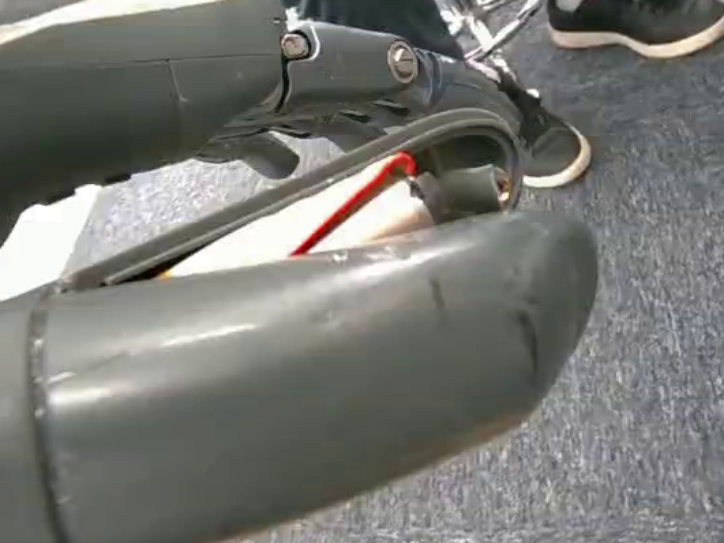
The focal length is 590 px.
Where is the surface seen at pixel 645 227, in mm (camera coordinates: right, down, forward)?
(366, -57, 766)

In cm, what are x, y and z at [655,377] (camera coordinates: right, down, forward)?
(32.5, 11.7, 65.9)

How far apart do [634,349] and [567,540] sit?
0.228 metres

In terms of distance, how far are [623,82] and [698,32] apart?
0.115m

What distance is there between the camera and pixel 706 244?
71.2cm

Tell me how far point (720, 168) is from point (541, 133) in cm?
23.4

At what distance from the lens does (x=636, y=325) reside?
0.704 metres

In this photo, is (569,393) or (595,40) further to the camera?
(595,40)

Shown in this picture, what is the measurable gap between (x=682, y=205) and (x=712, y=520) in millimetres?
387

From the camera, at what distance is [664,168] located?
79.7 centimetres

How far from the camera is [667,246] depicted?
73.8cm

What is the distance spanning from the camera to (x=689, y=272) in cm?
70.5

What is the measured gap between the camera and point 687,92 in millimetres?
838

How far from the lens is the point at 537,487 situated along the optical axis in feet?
2.148

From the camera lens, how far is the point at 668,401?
0.635 meters

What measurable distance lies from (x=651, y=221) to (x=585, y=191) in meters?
0.106

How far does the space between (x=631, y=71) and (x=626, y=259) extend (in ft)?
1.111

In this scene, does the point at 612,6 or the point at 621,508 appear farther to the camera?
the point at 612,6

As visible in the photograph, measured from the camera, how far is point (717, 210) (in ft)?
2.387

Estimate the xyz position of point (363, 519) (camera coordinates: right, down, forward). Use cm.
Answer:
(0.1, 31.5, 75.2)
